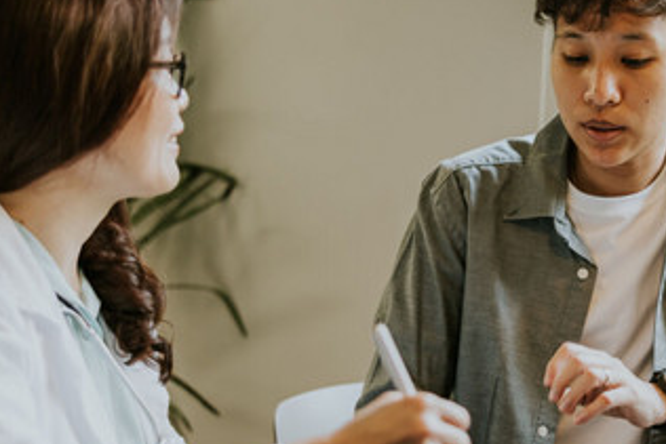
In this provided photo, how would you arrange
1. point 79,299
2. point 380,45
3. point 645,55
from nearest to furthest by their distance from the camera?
point 79,299 < point 645,55 < point 380,45

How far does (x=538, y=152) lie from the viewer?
2008 millimetres

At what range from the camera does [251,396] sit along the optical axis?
3266 millimetres

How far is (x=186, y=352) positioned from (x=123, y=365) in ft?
6.12

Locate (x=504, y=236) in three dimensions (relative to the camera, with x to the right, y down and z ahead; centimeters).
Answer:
(24, 2, 196)

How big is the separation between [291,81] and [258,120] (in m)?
0.14

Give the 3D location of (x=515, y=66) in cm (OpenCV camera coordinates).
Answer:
(35, -30, 268)

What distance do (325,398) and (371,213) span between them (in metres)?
1.10

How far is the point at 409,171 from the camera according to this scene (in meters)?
2.90

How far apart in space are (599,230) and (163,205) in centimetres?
160

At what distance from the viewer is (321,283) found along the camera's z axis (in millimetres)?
3081

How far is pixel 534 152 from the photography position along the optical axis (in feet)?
6.61

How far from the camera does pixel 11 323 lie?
1.18 m

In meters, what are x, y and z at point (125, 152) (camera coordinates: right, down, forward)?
(-0.20, -0.07, 1.39)

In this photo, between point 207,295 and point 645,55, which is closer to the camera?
point 645,55

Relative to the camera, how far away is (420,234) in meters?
1.99

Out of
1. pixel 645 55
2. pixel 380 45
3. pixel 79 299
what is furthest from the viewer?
pixel 380 45

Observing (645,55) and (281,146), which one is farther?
(281,146)

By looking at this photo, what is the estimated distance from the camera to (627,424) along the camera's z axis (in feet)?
6.23

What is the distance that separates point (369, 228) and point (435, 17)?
1.54ft

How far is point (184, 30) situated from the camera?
136 inches

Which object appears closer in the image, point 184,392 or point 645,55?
point 645,55

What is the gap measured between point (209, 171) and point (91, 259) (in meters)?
1.72
